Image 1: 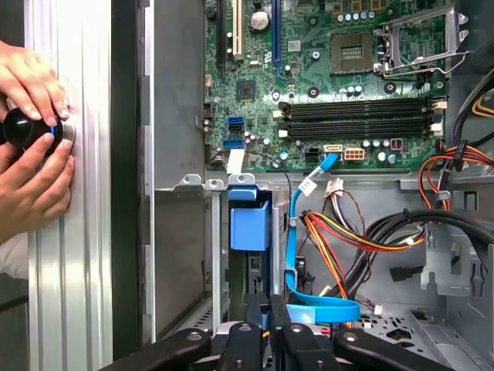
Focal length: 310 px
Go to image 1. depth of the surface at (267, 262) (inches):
7.8
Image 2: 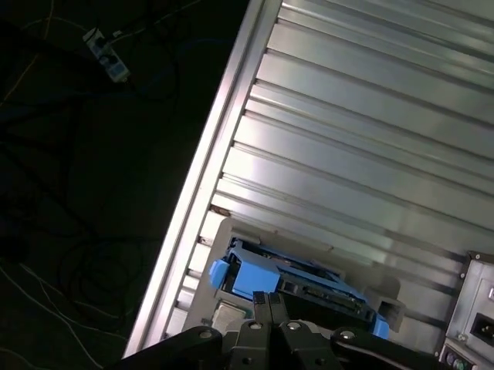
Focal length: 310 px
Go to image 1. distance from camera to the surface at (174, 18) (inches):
11.0
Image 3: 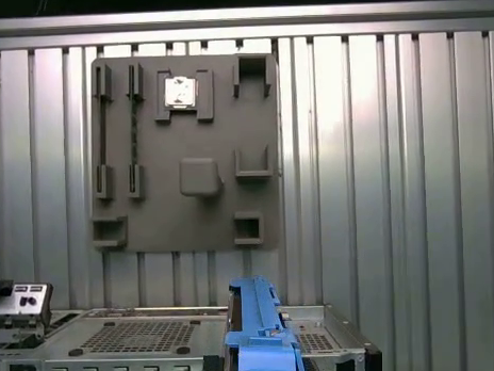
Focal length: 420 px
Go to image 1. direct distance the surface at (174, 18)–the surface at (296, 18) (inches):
5.0
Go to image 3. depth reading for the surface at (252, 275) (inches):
18.4
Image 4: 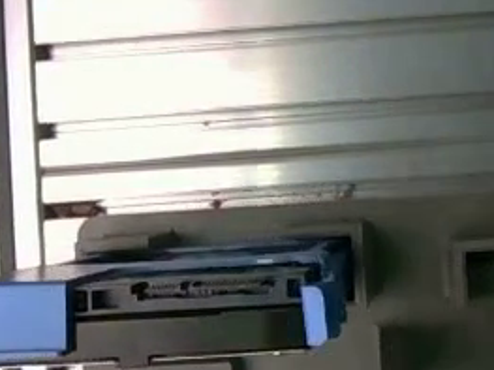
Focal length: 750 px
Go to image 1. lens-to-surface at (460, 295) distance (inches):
9.8
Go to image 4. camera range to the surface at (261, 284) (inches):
8.5
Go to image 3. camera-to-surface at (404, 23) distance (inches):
19.3
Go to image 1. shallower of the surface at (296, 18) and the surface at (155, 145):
surface at (155, 145)
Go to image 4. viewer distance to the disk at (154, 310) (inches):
8.7
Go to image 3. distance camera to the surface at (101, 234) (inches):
17.3
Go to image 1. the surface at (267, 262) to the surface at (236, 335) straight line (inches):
3.6
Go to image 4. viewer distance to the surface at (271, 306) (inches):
8.4
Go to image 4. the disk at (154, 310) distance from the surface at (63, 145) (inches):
7.4
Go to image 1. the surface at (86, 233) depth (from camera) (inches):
15.8
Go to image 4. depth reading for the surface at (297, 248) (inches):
11.4
